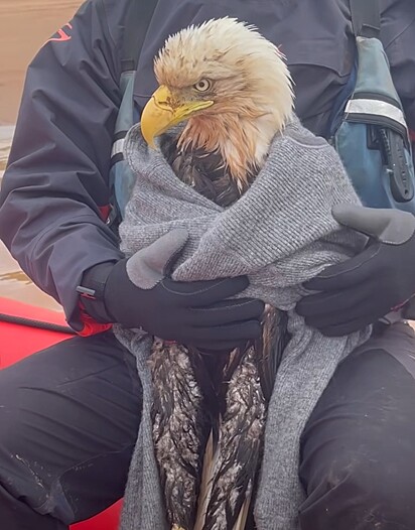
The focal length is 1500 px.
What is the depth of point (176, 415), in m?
1.529
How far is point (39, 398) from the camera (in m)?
1.550
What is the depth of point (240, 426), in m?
1.504
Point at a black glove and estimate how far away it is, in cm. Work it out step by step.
Pixel: (170, 300)
Opposite edges: (84, 276), (259, 322)
Size in pixels = sqrt((259 - 84)^2 + (322 - 276)^2) = 181 px
Real size ≈ 18.5 cm
Distance from the camera = focal length * real size / size in pixels = 1500 * 18.5 / 181 = 153.3 cm
